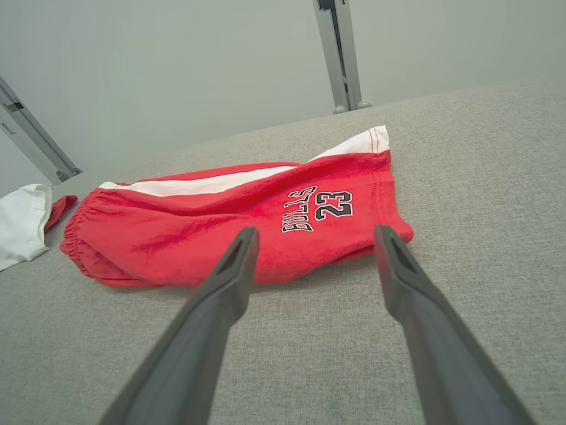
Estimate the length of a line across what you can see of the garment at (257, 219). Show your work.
Real size: about 30.2 cm
Opposite edges: (70, 257), (393, 192)
Size in pixels = sqrt((393 - 70)^2 + (257 - 192)^2) = 329 px
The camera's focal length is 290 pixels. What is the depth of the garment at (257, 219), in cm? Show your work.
Distance = focal length * real size / size in pixels = 290 * 30.2 / 329 = 26.6 cm
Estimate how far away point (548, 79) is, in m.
0.373
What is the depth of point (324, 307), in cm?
20.7
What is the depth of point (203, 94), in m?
0.835
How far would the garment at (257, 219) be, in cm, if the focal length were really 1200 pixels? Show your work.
Distance = focal length * real size / size in pixels = 1200 * 30.2 / 329 = 110.2 cm
